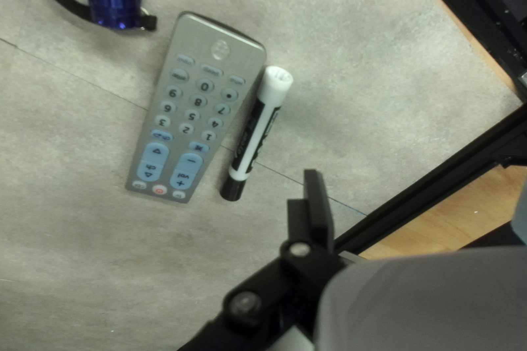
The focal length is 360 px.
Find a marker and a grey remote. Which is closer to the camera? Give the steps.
Marker: at (276, 83), depth ≈ 21.6 cm
Grey remote: at (214, 59), depth ≈ 18.9 cm
Compare the depths: 18.9 < 21.6
Closer to the camera: grey remote
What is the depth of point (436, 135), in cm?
28.2
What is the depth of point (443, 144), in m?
0.29
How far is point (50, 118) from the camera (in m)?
0.24
